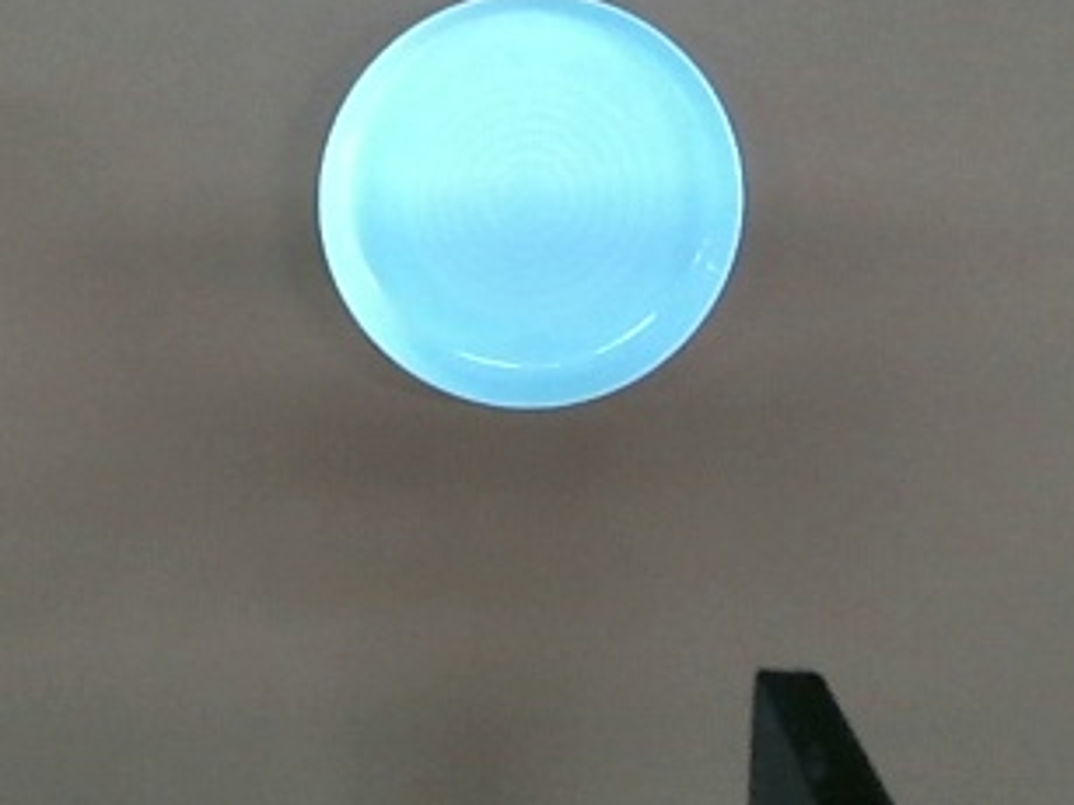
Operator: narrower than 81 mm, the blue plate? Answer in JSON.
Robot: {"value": false}
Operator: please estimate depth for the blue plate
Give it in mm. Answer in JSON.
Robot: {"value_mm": 602}
